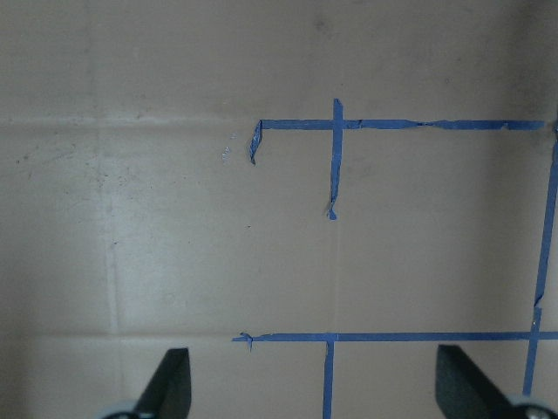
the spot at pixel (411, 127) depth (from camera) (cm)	43
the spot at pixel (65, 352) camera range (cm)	47
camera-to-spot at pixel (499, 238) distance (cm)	46
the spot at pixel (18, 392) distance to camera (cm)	48
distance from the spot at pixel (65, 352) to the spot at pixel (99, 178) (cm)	21
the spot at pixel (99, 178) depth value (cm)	43
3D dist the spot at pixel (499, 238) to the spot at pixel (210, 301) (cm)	33
